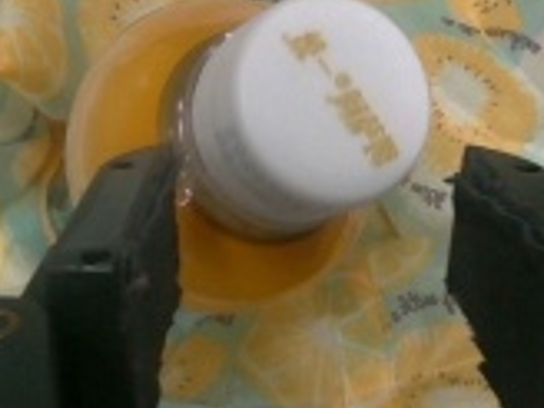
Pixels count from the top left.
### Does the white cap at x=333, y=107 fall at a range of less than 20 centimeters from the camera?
yes

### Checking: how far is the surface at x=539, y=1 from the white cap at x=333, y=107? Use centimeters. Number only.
15

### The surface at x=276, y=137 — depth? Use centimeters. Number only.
9

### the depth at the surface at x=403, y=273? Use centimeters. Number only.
20

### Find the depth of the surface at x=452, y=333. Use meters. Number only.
0.20

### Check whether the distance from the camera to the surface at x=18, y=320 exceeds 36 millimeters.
yes

